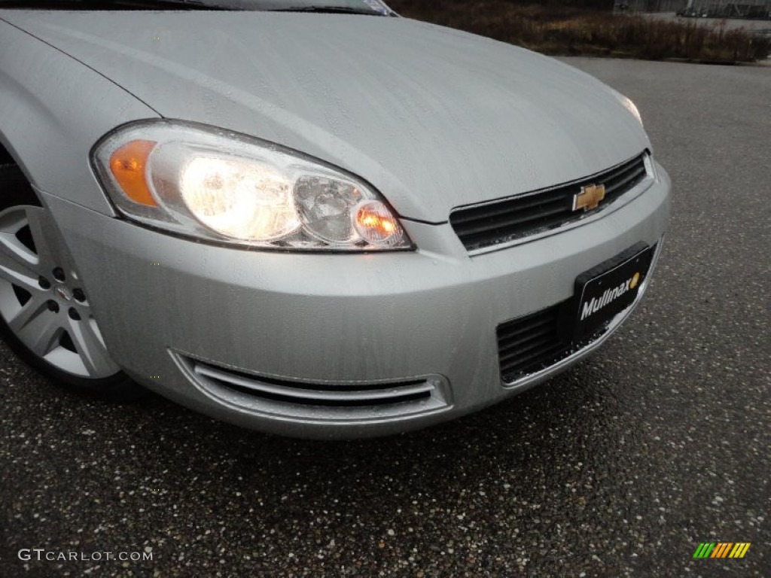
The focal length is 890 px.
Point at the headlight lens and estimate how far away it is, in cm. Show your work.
Pixel: (239, 190)
Edge pixels: (92, 155), (404, 231)
Apparent size = √((404 − 92)² + (231 − 155)²) = 321 px
Physical size ≈ 55.8 cm
Depth = focal length × physical size / apparent size = 890 × 55.8 / 321 = 154.7 cm
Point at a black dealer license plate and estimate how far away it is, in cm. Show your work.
Pixel: (608, 289)
Edge pixels: (572, 336), (647, 247)
Apparent size = √((647 − 572)² + (336 − 247)²) = 116 px
Physical size ≈ 23.3 cm
Depth = focal length × physical size / apparent size = 890 × 23.3 / 116 = 178.8 cm
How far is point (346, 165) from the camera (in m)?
1.542
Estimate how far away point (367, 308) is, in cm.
148.3
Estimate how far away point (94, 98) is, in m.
1.600
